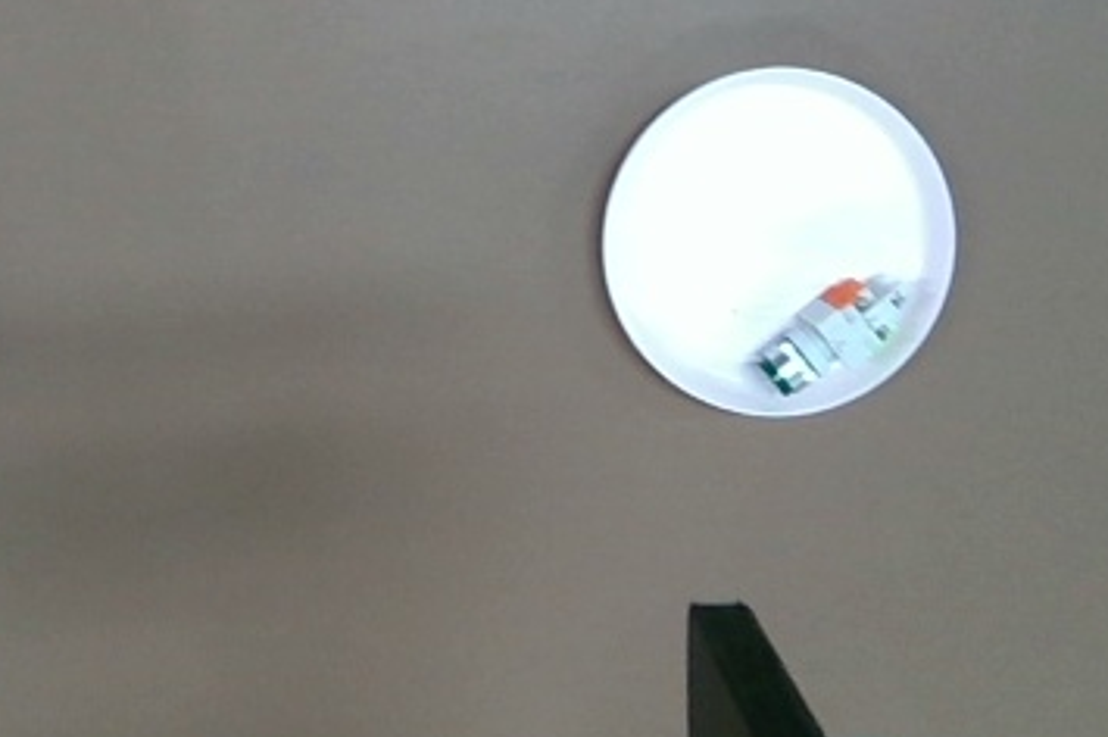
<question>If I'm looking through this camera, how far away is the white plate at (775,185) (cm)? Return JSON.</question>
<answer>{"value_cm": 64}</answer>
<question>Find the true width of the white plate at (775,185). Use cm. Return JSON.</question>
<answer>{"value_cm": 18}</answer>
